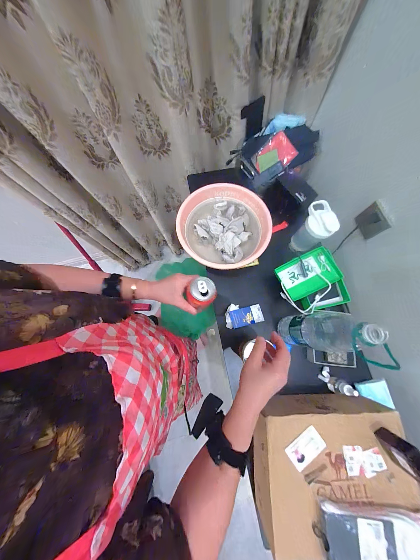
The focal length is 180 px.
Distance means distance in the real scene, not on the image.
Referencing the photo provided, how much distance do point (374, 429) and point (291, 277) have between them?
0.381m

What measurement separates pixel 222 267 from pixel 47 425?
445mm

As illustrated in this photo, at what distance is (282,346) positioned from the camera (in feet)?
1.026

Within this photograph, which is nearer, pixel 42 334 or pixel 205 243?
pixel 42 334

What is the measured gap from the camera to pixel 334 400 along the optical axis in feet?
1.495

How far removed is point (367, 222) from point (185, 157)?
23.39 inches

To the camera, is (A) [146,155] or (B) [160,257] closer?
(A) [146,155]

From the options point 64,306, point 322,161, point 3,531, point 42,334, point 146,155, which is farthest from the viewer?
point 146,155

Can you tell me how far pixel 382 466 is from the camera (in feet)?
1.203

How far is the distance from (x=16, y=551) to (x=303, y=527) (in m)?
0.492

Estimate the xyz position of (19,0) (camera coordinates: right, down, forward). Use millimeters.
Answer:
(-308, -452, 288)

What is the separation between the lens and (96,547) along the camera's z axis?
133mm

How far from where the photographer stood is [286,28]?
13.20 inches

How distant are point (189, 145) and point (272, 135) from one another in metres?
0.327

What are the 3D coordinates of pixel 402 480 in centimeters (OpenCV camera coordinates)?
(38.2, 39.8, 35.3)

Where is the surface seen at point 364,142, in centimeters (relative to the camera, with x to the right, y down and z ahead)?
(41.1, -36.7, 47.4)

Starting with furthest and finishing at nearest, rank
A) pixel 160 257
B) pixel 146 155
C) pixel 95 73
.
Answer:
pixel 160 257
pixel 146 155
pixel 95 73

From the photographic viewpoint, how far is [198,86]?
1.602 ft

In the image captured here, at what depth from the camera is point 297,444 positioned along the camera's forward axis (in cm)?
38.3

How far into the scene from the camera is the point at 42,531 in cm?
11.9

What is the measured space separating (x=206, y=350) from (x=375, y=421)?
0.904 metres

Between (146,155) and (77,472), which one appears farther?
(146,155)

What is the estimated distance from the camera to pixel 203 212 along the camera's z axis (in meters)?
0.617
